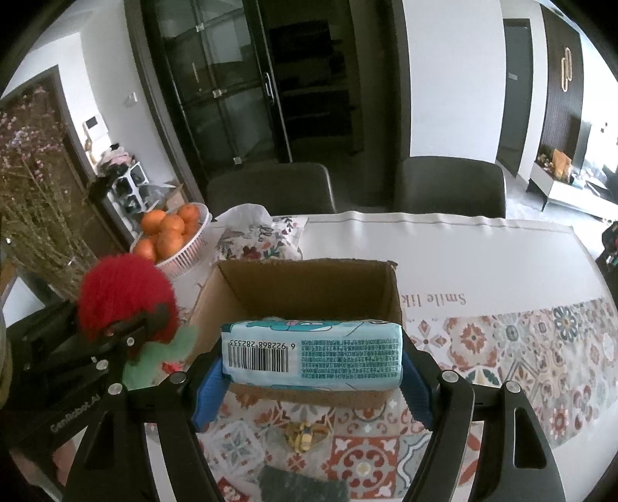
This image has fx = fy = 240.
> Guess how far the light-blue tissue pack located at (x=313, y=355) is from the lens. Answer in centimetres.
Around 8.4 cm.
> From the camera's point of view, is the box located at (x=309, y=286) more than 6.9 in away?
Yes.
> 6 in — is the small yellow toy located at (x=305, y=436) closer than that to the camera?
No.
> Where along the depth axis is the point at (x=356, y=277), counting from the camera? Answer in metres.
Around 0.294 m.
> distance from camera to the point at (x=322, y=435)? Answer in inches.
Around 10.8 in.
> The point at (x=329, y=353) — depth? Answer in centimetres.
Around 8.4 cm.
